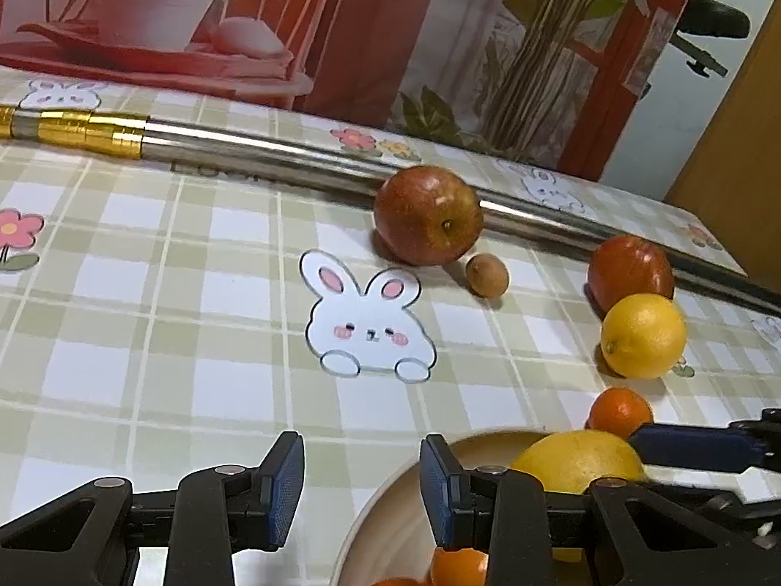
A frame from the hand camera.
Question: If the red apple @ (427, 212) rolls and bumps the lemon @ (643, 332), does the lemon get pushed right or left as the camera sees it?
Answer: right

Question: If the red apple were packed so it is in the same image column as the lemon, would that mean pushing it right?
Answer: yes

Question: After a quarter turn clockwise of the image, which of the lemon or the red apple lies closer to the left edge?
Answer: the lemon

